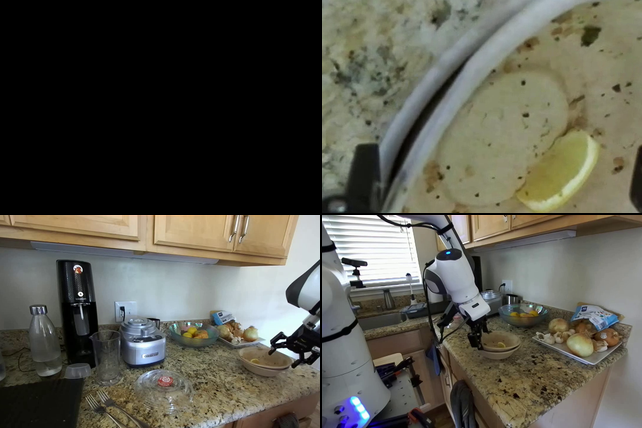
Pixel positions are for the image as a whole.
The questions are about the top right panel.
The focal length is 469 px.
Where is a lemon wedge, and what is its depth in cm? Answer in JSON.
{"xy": [559, 170], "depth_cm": 27.4}
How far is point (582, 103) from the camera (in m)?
0.27
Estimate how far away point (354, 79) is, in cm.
21.9
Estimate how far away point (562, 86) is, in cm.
25.6
